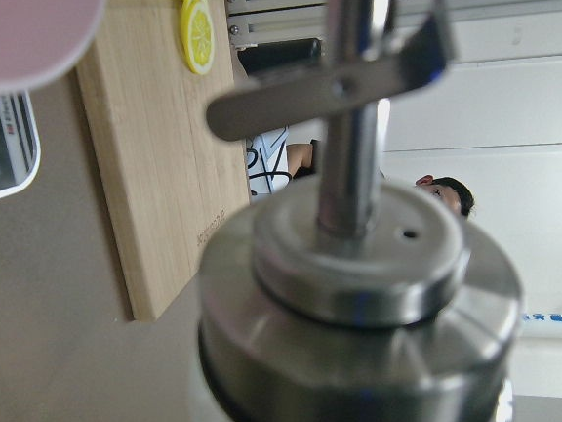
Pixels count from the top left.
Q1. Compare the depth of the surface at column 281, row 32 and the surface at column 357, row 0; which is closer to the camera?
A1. The surface at column 357, row 0 is nearer.

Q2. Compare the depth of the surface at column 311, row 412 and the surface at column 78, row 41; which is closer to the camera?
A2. The surface at column 78, row 41 is nearer.

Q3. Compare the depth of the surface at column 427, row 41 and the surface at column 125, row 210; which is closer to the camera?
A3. The surface at column 427, row 41 is nearer.

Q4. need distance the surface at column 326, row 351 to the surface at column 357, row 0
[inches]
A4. Approximately 3.5 inches.

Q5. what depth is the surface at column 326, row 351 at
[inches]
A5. Roughly 4.8 inches from the viewpoint.

